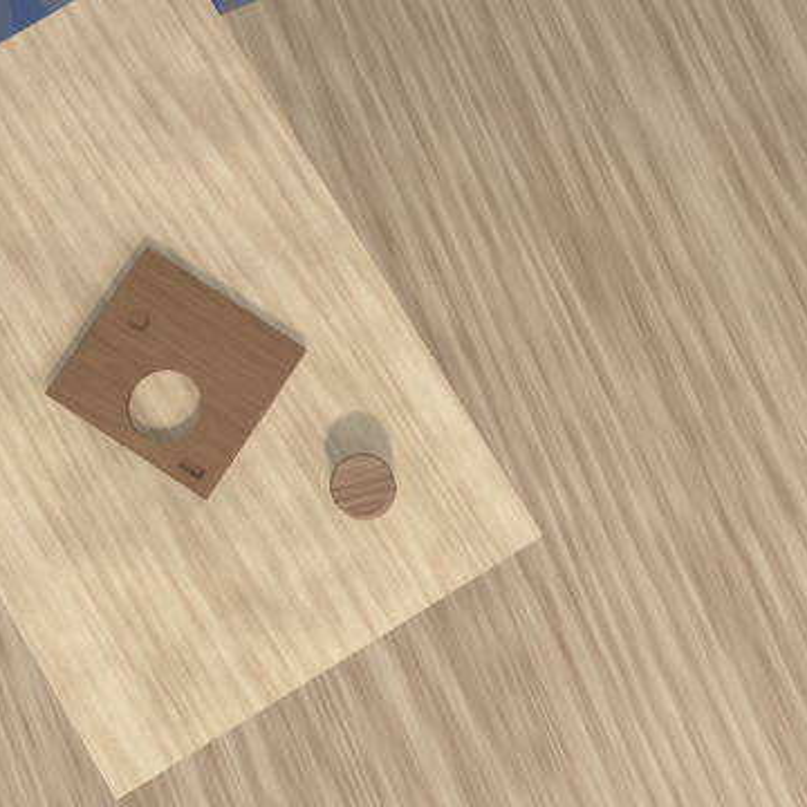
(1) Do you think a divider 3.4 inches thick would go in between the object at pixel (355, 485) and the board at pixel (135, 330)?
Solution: No.
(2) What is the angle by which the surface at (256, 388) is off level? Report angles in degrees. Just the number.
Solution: 1
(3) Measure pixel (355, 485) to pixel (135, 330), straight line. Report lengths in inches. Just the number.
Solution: 5.7
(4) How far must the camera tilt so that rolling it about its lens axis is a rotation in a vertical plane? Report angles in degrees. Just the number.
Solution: 83
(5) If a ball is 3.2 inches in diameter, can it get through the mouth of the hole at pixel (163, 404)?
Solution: No.
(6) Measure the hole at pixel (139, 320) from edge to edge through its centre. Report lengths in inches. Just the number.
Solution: 0.5
